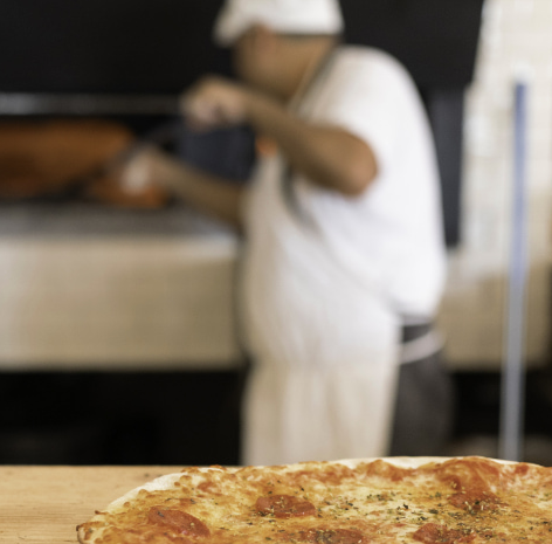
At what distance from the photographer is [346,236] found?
6.31ft

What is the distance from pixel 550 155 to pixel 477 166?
0.70 ft

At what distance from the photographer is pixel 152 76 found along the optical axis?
254cm

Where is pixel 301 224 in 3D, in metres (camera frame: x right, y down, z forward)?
(0.05, -0.10, 1.95)

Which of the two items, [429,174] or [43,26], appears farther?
[43,26]

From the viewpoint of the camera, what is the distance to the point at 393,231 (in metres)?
1.93

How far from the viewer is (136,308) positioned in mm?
2635

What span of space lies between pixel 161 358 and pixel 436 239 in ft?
3.16

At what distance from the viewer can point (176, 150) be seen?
271 cm

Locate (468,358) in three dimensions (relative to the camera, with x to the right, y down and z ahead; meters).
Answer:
(0.56, 0.25, 2.70)

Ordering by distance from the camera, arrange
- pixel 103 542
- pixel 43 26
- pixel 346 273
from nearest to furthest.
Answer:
pixel 103 542, pixel 346 273, pixel 43 26

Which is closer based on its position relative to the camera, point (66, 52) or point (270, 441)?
point (270, 441)

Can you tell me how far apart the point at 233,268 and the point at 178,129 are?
0.44 m

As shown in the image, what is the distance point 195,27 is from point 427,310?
1003mm

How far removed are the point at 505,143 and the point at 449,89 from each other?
0.82ft

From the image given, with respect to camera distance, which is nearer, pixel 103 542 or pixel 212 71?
pixel 103 542

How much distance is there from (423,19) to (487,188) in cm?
55

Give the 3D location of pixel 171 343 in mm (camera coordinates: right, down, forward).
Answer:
(-300, 205, 2660)

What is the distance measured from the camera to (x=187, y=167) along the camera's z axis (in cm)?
261

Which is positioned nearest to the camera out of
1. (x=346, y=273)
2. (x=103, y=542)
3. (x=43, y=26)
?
(x=103, y=542)

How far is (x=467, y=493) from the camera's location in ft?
2.82

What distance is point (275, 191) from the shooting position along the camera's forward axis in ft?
6.49

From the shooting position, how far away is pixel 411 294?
6.43 ft
